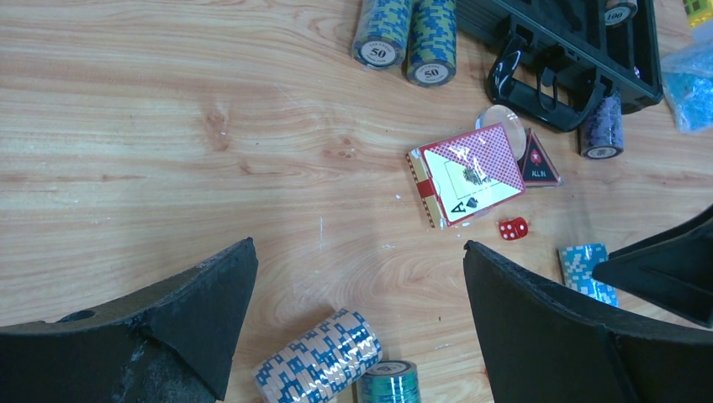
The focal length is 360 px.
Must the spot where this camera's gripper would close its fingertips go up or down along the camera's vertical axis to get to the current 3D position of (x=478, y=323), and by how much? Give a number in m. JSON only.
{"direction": "down", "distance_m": 0.025}

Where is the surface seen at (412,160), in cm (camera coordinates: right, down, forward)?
(3.9, -3.5, 28.7)

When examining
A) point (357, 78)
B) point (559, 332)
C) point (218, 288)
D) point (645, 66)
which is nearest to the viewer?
point (559, 332)

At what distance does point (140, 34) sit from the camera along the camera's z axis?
0.726 ft

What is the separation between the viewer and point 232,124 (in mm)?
237

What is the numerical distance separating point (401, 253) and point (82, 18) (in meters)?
0.251

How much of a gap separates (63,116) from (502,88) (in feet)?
1.092

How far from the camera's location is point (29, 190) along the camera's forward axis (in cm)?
18.4

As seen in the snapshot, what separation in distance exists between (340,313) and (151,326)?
0.158 metres

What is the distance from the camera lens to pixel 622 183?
0.438m

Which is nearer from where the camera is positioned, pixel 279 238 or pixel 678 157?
pixel 279 238

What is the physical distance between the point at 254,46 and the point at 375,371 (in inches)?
9.19

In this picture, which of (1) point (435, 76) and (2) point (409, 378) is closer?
(2) point (409, 378)

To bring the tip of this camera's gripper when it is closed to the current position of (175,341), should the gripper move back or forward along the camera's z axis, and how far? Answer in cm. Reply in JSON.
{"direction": "back", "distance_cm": 6.6}

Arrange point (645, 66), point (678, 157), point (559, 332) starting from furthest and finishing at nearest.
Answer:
point (678, 157)
point (645, 66)
point (559, 332)

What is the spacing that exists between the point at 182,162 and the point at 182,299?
156 mm

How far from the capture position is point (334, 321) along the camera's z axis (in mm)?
216

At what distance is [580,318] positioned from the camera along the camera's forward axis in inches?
2.92

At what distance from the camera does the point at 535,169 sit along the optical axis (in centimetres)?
35.6

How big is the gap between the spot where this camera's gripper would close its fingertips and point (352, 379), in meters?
0.101

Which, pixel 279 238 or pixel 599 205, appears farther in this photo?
pixel 599 205

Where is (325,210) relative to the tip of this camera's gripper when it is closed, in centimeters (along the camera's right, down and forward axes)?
(-2.5, -1.4, 10.7)

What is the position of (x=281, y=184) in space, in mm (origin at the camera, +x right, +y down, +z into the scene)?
(-55, -14, 245)

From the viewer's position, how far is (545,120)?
367 mm

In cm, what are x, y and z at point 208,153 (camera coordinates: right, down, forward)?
(-9.7, -3.3, 22.7)

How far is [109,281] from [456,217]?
227 millimetres

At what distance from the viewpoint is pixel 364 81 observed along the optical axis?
29.1 cm
